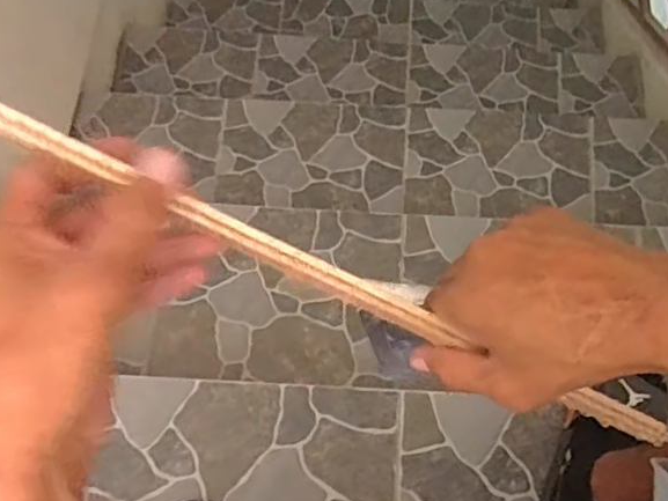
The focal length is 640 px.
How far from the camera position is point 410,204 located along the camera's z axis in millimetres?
1257

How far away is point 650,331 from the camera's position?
0.819ft

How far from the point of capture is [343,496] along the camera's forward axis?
0.737 m

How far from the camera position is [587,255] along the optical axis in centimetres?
26.9

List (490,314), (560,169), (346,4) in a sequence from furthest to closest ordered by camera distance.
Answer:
(346,4) > (560,169) > (490,314)

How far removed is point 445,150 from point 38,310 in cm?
113.6

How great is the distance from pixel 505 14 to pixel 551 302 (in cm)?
170.5

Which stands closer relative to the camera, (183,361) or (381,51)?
(183,361)

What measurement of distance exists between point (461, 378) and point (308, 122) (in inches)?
41.92

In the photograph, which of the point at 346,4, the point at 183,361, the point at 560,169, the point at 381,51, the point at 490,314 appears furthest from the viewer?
the point at 346,4

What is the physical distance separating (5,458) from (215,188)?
1090mm

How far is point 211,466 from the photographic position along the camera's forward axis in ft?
2.470

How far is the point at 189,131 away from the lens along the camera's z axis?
1.327m

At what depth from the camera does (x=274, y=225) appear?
1.056 metres

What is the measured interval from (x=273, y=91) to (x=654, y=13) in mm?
950

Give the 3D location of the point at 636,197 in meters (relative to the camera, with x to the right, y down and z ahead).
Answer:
(0.595, -0.105, 1.231)

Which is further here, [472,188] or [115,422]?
[472,188]

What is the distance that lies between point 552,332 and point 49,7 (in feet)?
4.086

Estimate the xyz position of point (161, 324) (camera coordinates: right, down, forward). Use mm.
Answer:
(-267, 115, 1016)

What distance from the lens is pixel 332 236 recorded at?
41.05 inches

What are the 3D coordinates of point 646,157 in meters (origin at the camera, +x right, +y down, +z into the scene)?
(0.623, -0.185, 1.246)

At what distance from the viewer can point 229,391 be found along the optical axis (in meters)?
0.776
